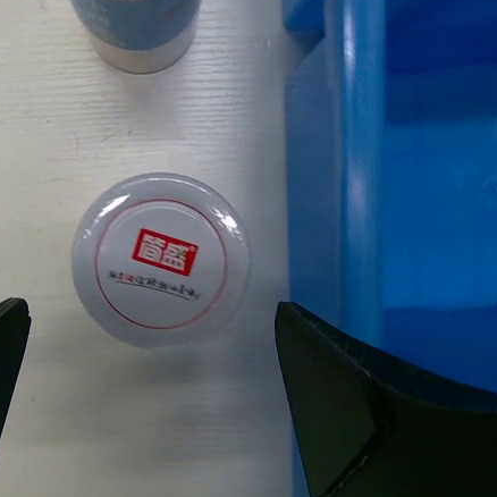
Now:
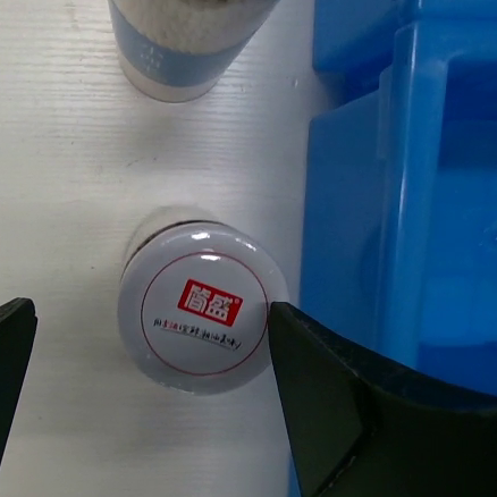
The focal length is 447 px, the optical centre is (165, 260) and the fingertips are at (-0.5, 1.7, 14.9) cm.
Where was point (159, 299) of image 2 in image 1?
[112, 251]
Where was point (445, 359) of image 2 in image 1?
[445, 323]
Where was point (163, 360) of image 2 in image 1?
[123, 315]
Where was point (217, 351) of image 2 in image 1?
[176, 302]
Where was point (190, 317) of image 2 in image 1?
[145, 268]
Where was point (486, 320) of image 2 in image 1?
[491, 281]
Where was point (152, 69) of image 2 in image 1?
[105, 30]
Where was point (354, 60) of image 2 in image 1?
[316, 9]
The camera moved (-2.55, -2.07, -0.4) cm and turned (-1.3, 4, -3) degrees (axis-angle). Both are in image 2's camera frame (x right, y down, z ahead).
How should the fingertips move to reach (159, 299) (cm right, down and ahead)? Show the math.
In image 1: (112, 251)
Lens distortion: small
With the camera's turn undone = (112, 251) rotated by (1.3, -4, 3) degrees = (81, 237)
Parallax in x = 81 - 159 = -78 px
Pixels from centre = 81 - 165 = -84 px
Depth = (focal length * move right - pixels from centre * move ahead) / parallax = (447 * (-2.55) - (-84) * (-0.4)) / (-78) = (-1139.85 - 33.6) / (-78) = -1173.45 / (-78) = 15.0 cm
Right of the camera = (x - centre x) * depth / focal length = (159 - 165) * 15.0 / 447 = -0.2 cm
Down from the camera = (y - centre y) * depth / focal length = (299 - 260) * 15.0 / 447 = 1.3 cm
From the fingertips = (right, down, depth) - fingertips = (-0.2, 1.3, 15.0) - (-0.5, 1.7, 14.9) = (0.3, -0.4, 0.1) cm
Would the fingertips close on that exact spot? yes
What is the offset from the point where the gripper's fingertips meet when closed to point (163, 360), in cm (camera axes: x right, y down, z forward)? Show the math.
In image 1: (123, 315)
Lens distortion: small
With the camera's turn undone = (123, 315) rotated by (1.3, -4, 3) degrees = (89, 302)
Parallax in x = 89 - 163 = -74 px
Pixels from centre = 89 - 165 = -76 px
Depth = (focal length * move right - pixels from centre * move ahead) / parallax = (447 * (-2.55) - (-76) * (-0.4)) / (-74) = (-1139.85 - 30.4) / (-74) = -1170.25 / (-74) = 15.8 cm
Right of the camera = (x - centre x) * depth / focal length = (163 - 165) * 15.8 / 447 = -0.1 cm
Down from the camera = (y - centre y) * depth / focal length = (360 - 260) * 15.8 / 447 = 3.5 cm
From the fingertips = (right, down, depth) - fingertips = (-0.1, 3.5, 15.8) - (-0.5, 1.7, 14.9) = (0.4, 1.8, 0.9) cm
Would the fingertips close on that exact spot? no
